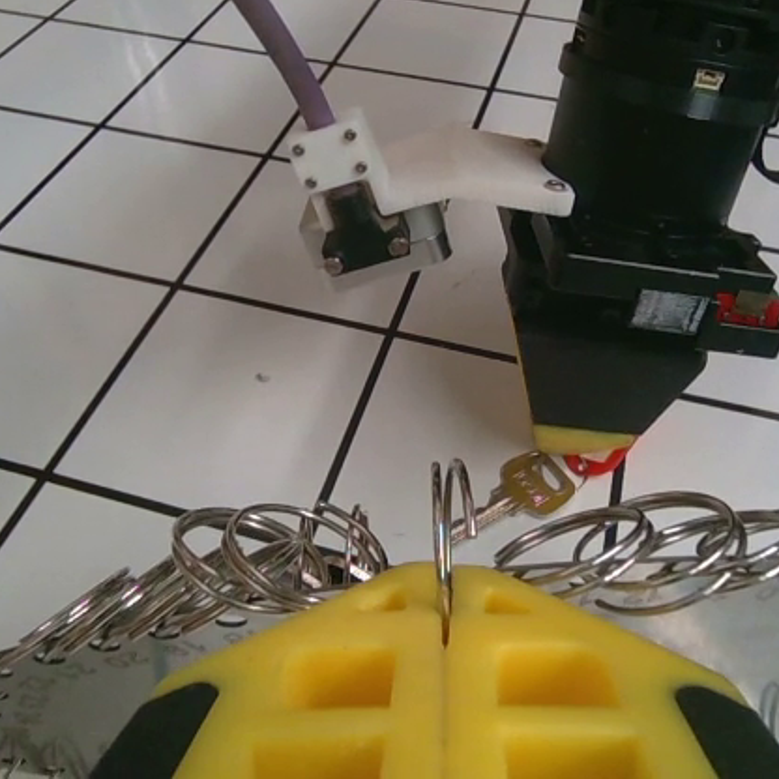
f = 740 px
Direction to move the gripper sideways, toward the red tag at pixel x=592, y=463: right.
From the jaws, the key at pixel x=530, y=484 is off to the right as seen in the photo.
